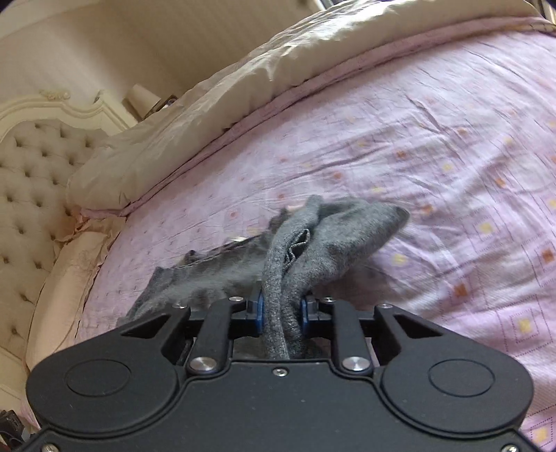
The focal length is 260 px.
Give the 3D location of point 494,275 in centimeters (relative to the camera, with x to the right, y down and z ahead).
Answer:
(14.9, 3.4, 13.3)

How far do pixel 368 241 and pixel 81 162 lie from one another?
1435 mm

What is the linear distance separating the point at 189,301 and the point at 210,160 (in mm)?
425

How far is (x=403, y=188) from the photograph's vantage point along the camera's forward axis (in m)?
0.226

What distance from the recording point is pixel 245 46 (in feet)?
5.366

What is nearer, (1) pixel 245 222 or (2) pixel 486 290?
(2) pixel 486 290

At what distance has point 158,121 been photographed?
97.2 cm

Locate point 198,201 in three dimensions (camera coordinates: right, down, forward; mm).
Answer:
(-158, -50, 476)

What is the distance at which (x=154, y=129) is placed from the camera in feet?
3.031

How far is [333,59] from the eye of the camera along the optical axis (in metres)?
0.448

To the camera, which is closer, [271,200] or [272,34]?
[271,200]

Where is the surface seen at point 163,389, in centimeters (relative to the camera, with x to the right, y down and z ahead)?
(-2.6, 3.5, 4.4)

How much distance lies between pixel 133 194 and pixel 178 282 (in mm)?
543

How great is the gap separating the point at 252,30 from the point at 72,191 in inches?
64.81

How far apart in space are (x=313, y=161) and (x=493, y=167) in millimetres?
223

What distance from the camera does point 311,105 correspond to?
0.457 meters

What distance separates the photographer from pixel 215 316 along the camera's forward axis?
0.273ft

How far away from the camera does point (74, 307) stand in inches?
22.25

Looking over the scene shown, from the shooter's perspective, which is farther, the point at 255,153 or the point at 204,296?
the point at 255,153

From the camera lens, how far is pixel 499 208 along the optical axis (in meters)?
0.153

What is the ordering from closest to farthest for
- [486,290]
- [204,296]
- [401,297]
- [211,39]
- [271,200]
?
[486,290] < [401,297] < [204,296] < [271,200] < [211,39]

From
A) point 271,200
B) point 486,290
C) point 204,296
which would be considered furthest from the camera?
point 271,200

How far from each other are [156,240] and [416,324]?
507mm
